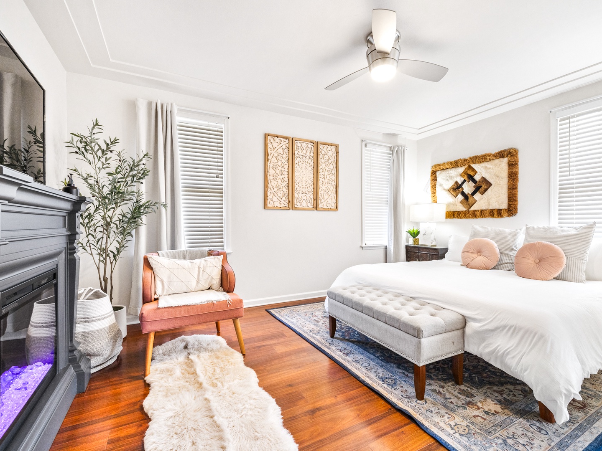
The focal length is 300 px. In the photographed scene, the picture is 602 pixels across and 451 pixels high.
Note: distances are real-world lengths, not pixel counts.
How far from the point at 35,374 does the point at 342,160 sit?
4.10 m

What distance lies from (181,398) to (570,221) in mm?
4213

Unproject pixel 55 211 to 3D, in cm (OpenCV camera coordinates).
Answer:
(-135, -8, 175)

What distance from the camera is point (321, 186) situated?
4521 mm

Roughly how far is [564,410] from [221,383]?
2.01m

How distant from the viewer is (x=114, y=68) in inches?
123

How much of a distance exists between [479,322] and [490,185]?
9.43 ft

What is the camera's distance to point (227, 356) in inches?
98.7

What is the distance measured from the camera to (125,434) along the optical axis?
1.67m

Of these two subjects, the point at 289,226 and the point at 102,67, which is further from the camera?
the point at 289,226

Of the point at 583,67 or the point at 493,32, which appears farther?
the point at 583,67

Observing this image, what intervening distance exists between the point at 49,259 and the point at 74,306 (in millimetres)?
550

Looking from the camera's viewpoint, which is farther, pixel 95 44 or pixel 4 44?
pixel 95 44

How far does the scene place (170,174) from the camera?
3501 millimetres

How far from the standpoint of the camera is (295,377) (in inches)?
87.6

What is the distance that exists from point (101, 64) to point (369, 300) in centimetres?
339

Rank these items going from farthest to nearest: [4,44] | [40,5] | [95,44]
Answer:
[95,44] → [40,5] → [4,44]

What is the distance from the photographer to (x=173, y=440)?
1562 millimetres

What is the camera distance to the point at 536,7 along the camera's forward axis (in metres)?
2.12

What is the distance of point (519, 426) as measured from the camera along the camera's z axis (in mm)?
1602

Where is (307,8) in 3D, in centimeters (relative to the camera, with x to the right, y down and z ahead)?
(5, -160, 222)

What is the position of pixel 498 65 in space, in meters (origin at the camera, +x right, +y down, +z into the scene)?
(1.98, -1.60, 2.92)

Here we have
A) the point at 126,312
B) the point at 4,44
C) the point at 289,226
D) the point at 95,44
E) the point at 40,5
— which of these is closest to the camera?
the point at 4,44
